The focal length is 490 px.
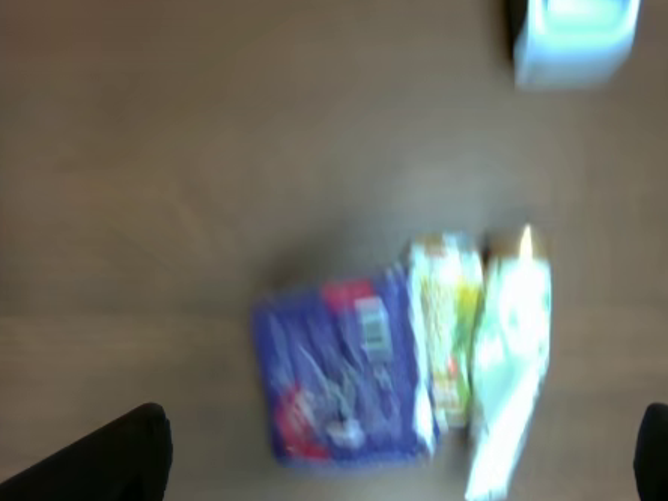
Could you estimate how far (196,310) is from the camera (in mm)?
412

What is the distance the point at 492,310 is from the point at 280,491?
22.6 cm

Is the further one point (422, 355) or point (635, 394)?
point (635, 394)

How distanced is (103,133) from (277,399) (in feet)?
0.854

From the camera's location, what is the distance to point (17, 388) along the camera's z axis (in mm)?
416

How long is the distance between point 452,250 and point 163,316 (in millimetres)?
238

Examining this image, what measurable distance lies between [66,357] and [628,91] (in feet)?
1.715

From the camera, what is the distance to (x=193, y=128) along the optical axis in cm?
42.0

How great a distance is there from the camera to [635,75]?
1.324 ft

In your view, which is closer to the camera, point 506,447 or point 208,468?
point 506,447

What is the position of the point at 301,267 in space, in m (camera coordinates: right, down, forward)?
(-0.025, 0.014, 0.410)

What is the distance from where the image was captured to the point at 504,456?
0.353 m

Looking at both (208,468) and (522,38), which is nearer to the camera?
(522,38)

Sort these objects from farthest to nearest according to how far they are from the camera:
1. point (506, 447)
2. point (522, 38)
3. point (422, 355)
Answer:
point (522, 38) > point (506, 447) > point (422, 355)

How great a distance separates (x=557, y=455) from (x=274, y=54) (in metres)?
0.414

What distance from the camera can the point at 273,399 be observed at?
0.346 m

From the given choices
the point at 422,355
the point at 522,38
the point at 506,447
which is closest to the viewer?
the point at 422,355

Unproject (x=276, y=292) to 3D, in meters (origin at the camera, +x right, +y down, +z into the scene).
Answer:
(-0.046, 0.035, 0.410)

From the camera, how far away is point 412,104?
0.412 m

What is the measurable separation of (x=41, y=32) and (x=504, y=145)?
0.394m

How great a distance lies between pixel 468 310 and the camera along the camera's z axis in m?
0.362

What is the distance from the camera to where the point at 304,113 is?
416mm

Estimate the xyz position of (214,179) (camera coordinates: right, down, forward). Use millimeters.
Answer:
(-96, -58, 417)
